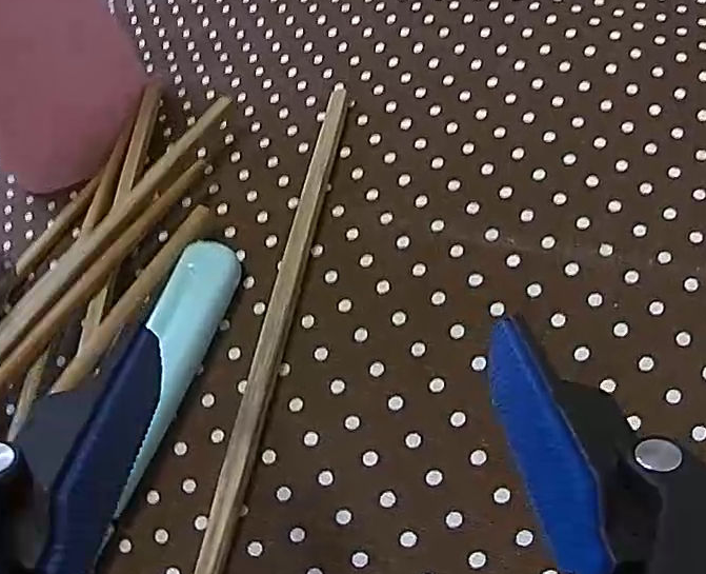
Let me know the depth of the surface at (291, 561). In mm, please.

145mm

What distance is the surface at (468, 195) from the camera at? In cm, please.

19.5cm

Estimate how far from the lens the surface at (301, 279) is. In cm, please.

18.9cm

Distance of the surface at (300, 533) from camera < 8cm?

no

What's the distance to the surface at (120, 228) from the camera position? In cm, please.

21.4cm

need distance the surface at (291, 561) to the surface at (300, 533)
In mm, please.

8mm

